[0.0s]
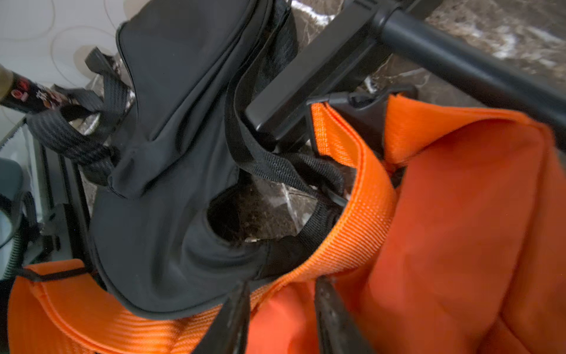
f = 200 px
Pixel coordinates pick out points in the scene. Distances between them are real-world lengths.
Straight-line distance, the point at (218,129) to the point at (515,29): nine inches.
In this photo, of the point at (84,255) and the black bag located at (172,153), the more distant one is the point at (84,255).
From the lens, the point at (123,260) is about six inches away.
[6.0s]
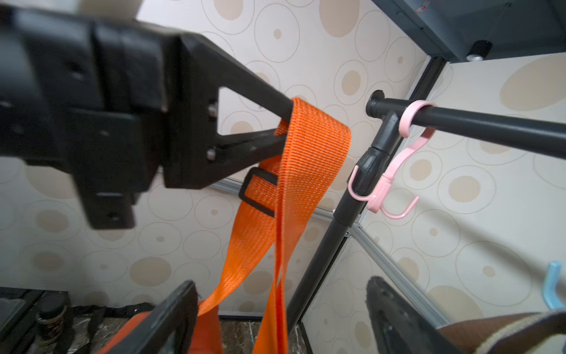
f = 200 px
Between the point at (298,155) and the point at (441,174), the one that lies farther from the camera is the point at (441,174).
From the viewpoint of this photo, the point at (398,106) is eight inches away.
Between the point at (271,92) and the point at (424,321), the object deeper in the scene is the point at (271,92).
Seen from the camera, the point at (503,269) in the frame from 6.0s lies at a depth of fourteen inches.
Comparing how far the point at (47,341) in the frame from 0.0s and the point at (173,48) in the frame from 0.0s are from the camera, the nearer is the point at (47,341) in the frame from 0.0s.
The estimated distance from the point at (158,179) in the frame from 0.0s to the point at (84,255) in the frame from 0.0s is five inches.
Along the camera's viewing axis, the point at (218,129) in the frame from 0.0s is seven inches out.
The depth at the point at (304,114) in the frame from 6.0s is four inches.
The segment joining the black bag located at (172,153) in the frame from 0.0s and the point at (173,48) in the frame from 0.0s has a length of four inches.
